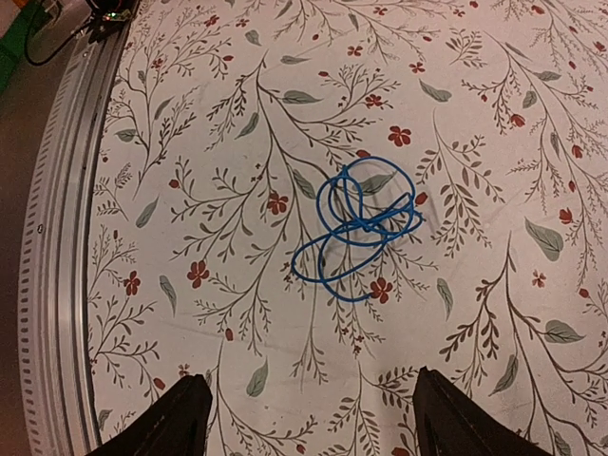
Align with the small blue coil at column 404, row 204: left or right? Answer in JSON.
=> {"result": "right"}
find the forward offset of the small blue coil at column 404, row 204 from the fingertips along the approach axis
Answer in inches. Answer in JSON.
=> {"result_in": 4.8}
